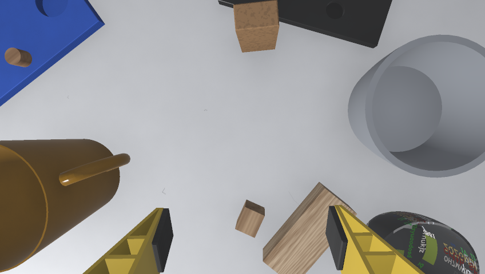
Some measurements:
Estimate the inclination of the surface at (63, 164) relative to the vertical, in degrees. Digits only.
3
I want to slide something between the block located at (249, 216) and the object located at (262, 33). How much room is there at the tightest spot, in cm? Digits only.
14.2
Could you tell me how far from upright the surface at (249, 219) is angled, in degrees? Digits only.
90
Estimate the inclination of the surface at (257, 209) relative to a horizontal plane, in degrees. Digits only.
89
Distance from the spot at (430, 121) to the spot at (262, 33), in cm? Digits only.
17.7
